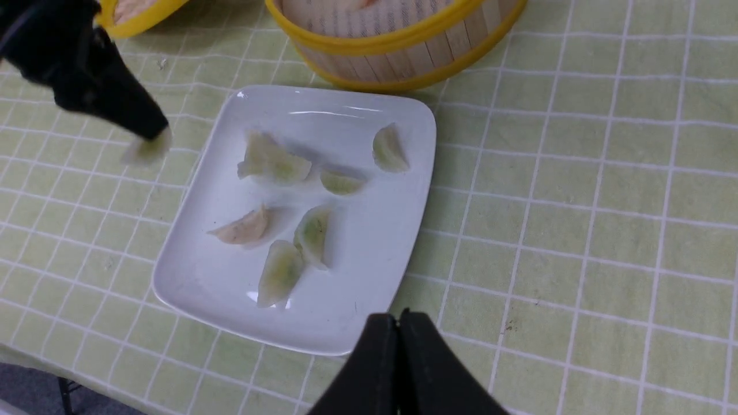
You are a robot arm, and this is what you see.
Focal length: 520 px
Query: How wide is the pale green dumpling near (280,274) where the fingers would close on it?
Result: 31 millimeters, roughly.
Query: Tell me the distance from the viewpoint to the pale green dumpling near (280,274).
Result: The depth is 444 millimeters.
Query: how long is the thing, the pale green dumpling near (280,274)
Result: Somewhere around 55 millimeters.
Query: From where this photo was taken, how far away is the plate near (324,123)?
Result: I'd estimate 502 millimeters.
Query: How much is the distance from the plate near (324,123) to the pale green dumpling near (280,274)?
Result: approx 154 millimeters
